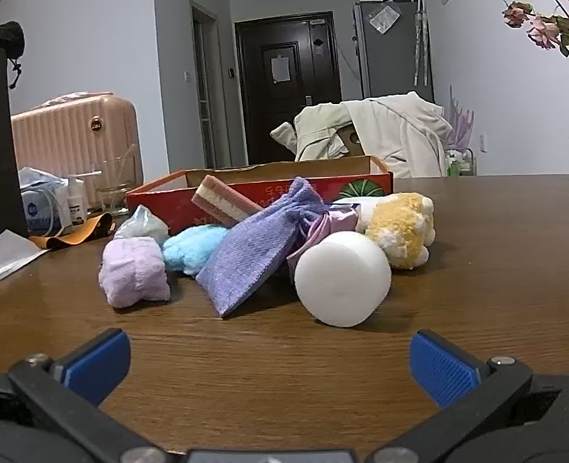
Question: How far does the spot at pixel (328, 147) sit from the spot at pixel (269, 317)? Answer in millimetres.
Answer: ~1155 mm

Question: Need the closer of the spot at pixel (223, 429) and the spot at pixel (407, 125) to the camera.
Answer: the spot at pixel (223, 429)

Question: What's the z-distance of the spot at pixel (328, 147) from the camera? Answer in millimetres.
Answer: ~1408 mm

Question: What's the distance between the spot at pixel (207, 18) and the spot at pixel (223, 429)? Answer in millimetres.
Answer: ~4524 mm

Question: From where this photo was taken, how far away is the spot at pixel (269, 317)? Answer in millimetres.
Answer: ~316 mm

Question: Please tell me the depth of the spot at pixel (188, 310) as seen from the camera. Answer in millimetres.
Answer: ~338 mm

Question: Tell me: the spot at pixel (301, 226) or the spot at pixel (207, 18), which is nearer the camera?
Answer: the spot at pixel (301, 226)

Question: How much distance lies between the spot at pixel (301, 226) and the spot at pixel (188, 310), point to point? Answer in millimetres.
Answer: ~115 mm

